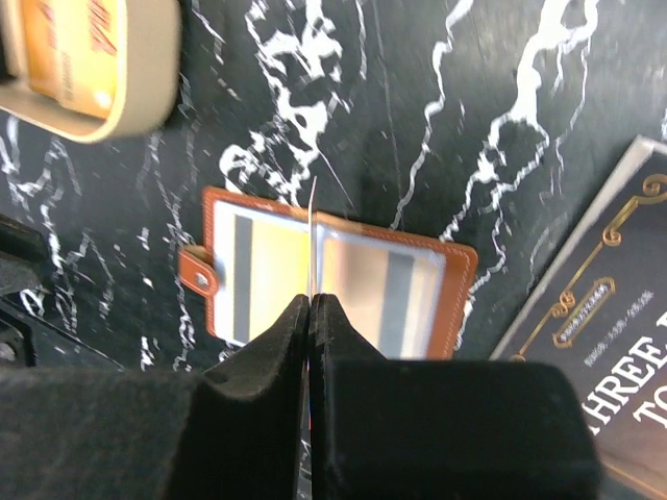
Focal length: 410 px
Does the spot at pixel (292, 140) sit beyond the 11 cm mark from the camera? True or false?

True.

Checking: how far is the spot at pixel (216, 147) from my camera right now in centimeters? Leave out the unit.

23.4

Find the depth of the spot at pixel (219, 306). In centimeters, please. Leave out the unit.

26.1

